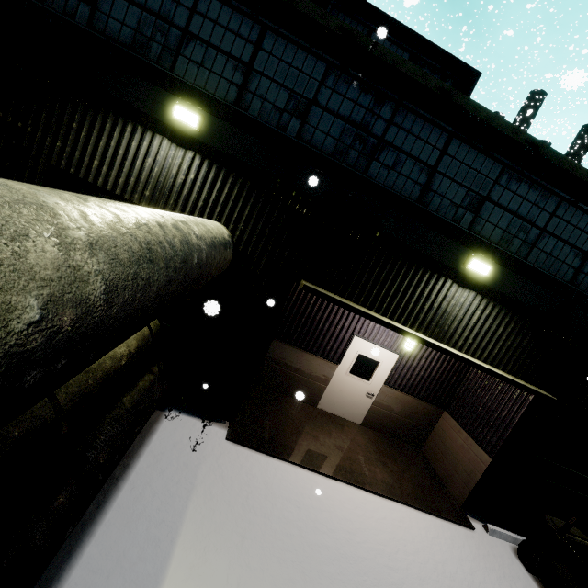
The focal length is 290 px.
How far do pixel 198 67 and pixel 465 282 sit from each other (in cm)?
648

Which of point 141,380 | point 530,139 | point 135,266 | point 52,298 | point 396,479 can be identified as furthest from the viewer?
point 396,479

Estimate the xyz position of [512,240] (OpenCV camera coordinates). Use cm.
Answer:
(453, -112, 611)

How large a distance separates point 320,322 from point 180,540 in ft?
17.8

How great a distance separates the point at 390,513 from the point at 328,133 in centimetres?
770

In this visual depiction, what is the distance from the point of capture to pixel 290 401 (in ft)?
27.6

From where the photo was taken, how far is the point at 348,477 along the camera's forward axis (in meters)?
6.47

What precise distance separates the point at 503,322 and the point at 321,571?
18.9 ft

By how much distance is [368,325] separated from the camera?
8.28 metres

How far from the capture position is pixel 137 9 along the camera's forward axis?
4938 millimetres

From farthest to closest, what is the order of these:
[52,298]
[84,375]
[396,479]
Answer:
[396,479]
[84,375]
[52,298]

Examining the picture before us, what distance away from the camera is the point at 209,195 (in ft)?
17.9

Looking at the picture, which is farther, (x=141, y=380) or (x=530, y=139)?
(x=530, y=139)

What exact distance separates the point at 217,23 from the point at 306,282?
15.5 ft

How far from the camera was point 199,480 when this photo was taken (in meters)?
4.84

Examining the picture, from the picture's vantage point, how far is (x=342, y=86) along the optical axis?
17.5 feet

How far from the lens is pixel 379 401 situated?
878 centimetres

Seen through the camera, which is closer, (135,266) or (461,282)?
(135,266)

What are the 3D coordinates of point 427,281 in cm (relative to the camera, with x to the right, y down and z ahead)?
(274, -25, 604)

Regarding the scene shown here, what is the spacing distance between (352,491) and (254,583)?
2975mm

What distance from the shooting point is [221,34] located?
16.7ft

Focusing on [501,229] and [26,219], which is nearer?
[26,219]

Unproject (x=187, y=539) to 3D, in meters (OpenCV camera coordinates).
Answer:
(-1.42, 3.29, 3.94)
